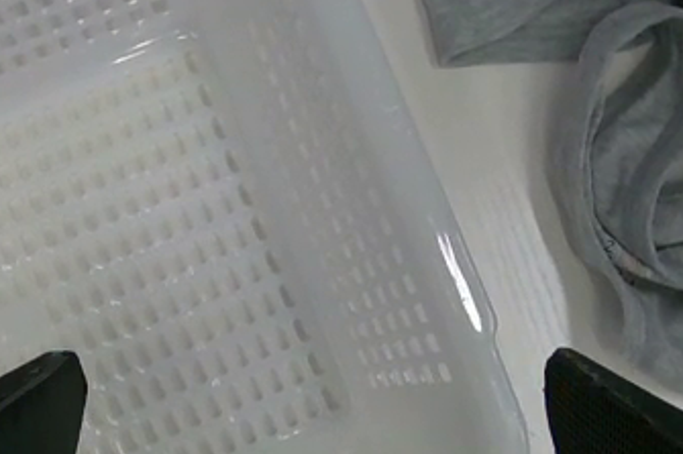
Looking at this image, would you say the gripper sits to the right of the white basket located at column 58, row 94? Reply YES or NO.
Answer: YES
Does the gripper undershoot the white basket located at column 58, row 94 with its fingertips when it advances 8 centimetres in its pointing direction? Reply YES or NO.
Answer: YES
